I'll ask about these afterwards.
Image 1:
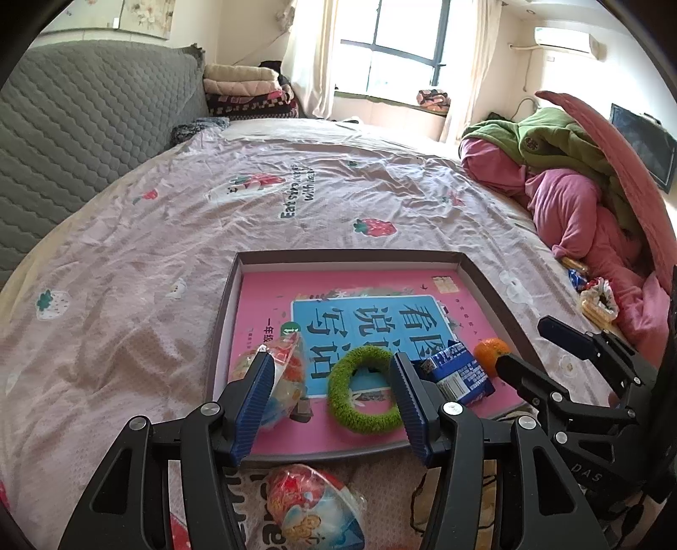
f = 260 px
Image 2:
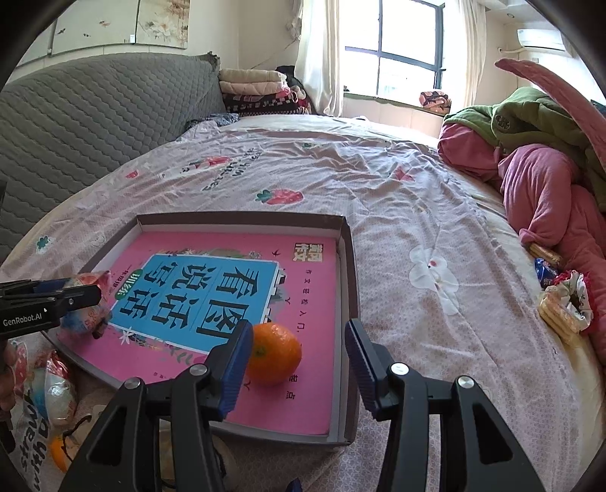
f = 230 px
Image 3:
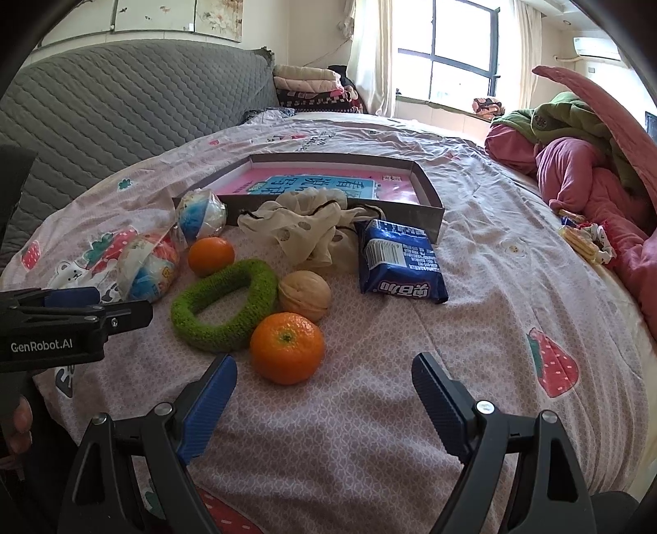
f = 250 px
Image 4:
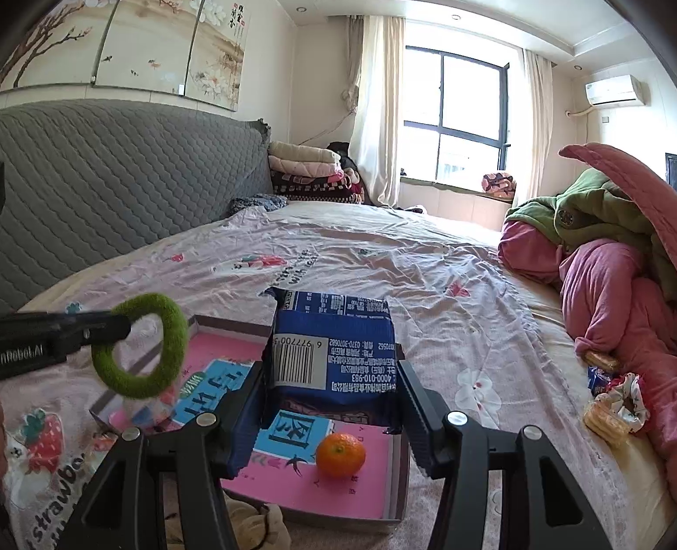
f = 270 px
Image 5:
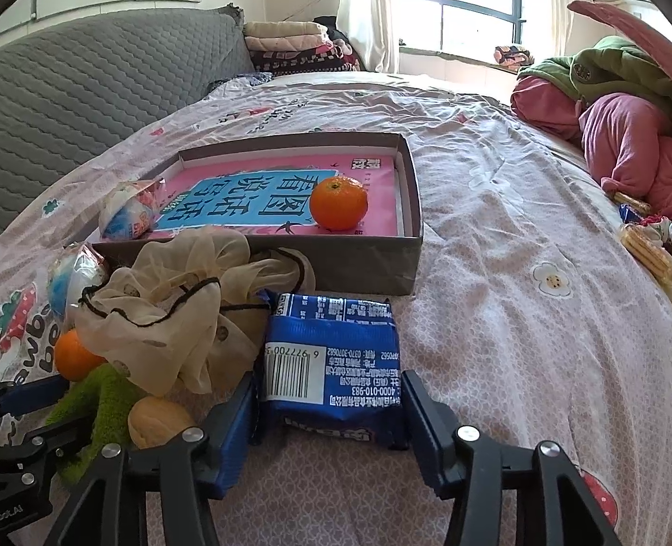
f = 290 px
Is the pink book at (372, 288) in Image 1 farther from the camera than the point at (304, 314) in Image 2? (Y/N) Y
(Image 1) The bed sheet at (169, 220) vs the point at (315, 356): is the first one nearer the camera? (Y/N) N
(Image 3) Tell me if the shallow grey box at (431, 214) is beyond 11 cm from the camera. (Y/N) Y
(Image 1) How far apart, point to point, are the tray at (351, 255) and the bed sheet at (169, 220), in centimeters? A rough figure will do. about 31 cm
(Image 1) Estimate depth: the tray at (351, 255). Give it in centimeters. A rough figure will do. about 32 cm
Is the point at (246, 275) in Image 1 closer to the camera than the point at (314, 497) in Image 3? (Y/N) N
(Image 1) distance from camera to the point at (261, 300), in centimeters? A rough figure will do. about 28 cm
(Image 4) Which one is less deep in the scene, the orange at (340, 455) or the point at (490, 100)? the orange at (340, 455)
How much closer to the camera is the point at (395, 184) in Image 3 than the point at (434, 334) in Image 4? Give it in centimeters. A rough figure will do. 5 cm
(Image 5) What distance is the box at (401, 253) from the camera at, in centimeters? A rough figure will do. about 15 cm
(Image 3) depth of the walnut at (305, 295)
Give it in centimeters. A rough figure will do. about 15 cm
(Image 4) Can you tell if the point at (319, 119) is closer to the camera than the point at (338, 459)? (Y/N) N
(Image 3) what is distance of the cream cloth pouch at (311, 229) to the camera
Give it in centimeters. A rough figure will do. about 16 cm
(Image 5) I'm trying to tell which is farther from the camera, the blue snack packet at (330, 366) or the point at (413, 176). the point at (413, 176)
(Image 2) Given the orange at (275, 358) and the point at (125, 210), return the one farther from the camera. the point at (125, 210)
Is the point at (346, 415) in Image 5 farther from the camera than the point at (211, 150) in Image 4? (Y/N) N
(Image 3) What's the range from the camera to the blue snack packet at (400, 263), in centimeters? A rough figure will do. about 16 cm
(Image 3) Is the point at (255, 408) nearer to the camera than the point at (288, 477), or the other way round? the point at (288, 477)
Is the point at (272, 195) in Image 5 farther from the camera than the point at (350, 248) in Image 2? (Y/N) Y
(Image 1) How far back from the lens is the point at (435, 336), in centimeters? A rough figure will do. about 26 cm
